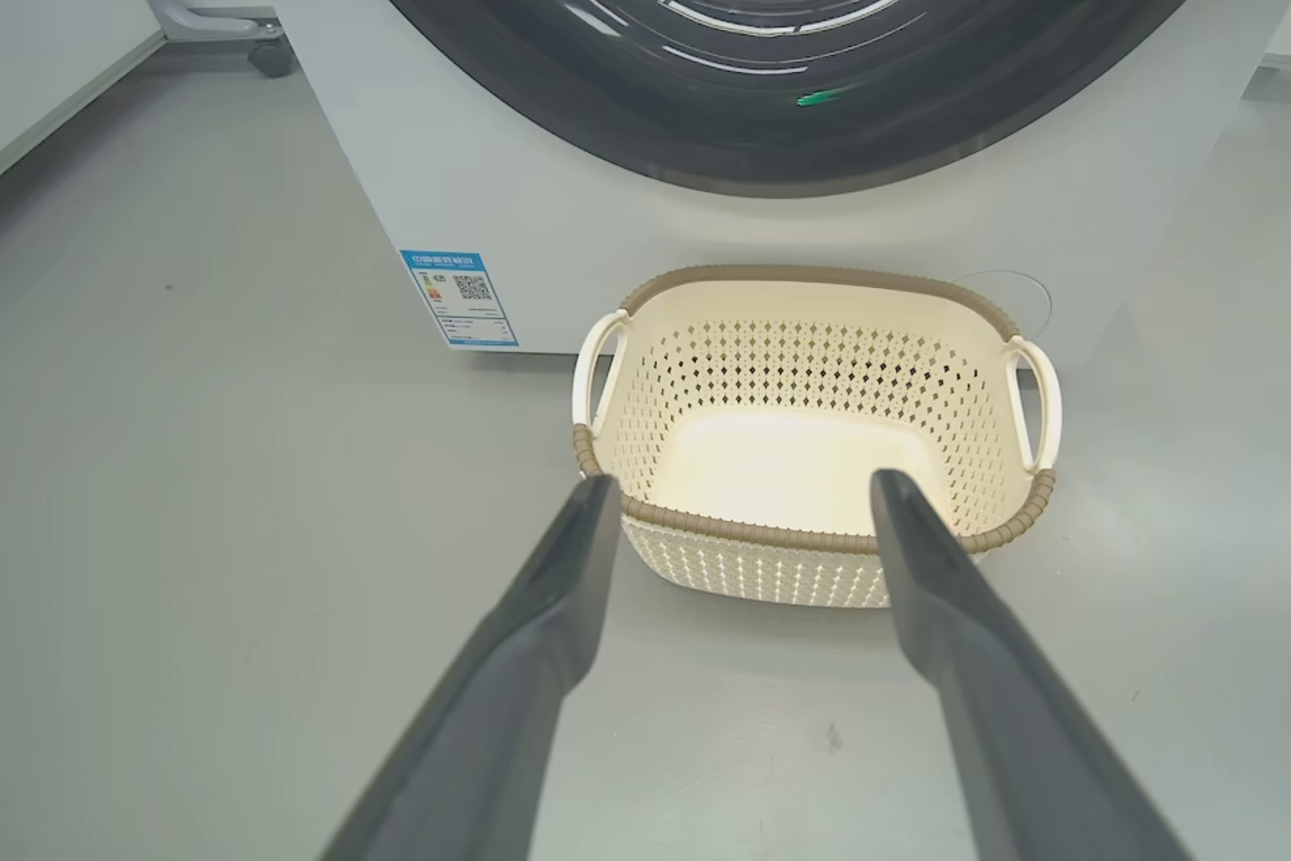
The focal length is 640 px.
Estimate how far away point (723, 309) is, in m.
0.497
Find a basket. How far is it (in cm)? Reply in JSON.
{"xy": [802, 374], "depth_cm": 54.5}
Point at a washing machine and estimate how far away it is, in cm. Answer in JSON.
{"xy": [638, 97], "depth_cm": 36.0}
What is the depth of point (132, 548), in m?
0.492
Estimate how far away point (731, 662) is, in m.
0.447
